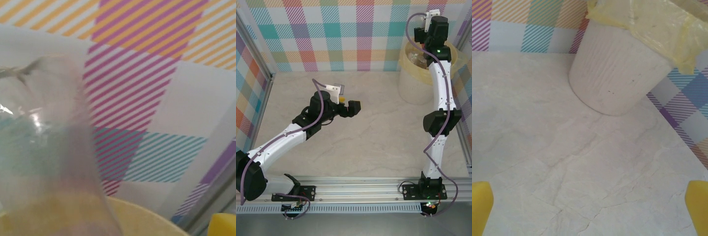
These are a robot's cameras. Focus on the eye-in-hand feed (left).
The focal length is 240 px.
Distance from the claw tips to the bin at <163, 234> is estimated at 18.0 centimetres.
